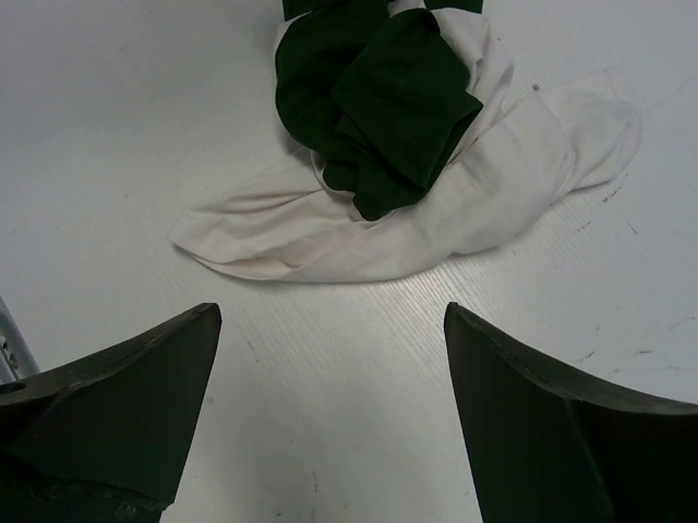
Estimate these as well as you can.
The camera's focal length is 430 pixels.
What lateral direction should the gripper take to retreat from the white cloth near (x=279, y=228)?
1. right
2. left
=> 1
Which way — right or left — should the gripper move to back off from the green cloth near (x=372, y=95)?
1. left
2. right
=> 1
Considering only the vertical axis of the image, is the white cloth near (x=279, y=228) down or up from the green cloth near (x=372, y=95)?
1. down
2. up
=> 1
